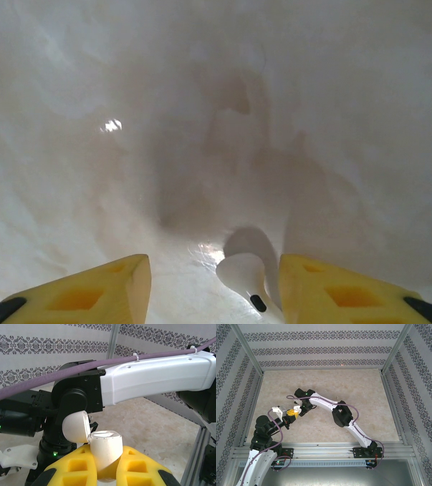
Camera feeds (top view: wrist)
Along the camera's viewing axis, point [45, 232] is 5 in out.
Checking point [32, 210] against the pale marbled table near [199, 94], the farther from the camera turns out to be point [32, 210].
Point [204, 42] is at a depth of 3 in.
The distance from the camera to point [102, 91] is 4 in.
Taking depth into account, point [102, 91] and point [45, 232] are 3 in apart.
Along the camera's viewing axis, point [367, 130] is 3 in out.
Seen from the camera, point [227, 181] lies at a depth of 4 in.
